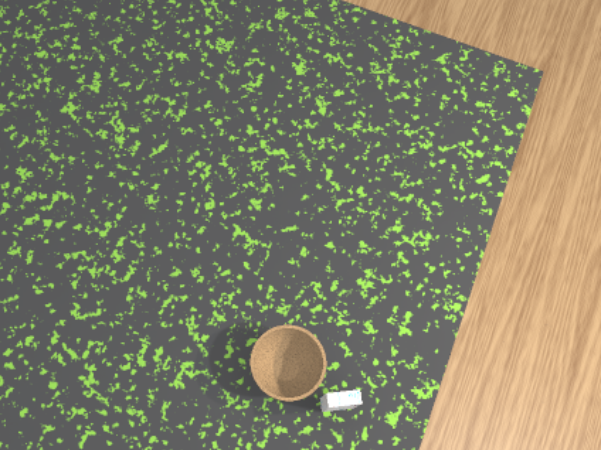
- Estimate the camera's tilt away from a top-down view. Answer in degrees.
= 22
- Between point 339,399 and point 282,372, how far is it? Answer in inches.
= 3
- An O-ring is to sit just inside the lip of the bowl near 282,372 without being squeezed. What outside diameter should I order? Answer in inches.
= 3
